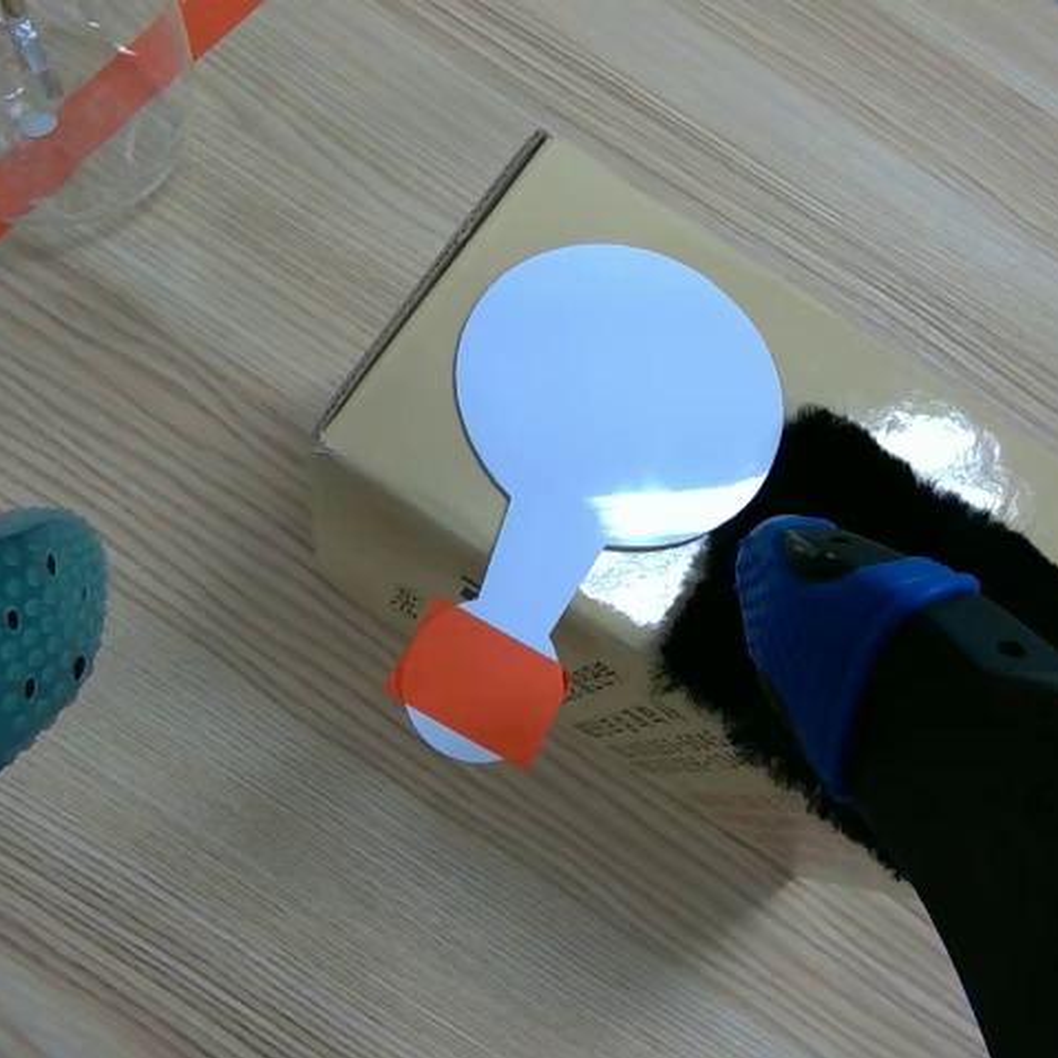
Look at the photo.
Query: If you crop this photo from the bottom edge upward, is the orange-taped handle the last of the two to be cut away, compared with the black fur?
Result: No
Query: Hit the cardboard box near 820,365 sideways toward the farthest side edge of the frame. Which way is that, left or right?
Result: Left
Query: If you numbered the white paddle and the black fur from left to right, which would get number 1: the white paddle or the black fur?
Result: The white paddle
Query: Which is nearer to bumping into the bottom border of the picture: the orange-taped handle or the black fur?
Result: The orange-taped handle
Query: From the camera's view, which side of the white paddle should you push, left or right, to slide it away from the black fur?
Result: Right
